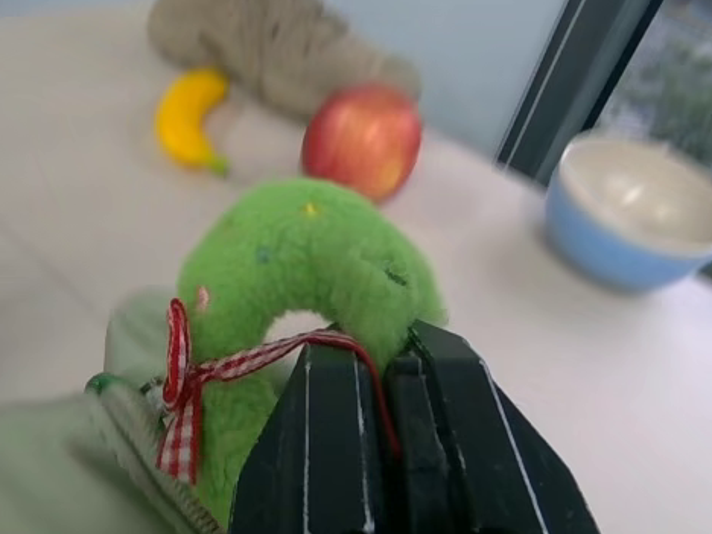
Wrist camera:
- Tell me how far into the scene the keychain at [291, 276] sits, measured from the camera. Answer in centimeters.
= 10
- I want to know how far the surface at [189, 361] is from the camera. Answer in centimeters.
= 10
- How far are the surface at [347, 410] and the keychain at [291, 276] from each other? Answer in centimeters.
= 4
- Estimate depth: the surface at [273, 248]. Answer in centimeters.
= 10
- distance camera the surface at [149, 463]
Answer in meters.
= 0.11
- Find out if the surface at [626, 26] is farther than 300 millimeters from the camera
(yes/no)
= Yes.
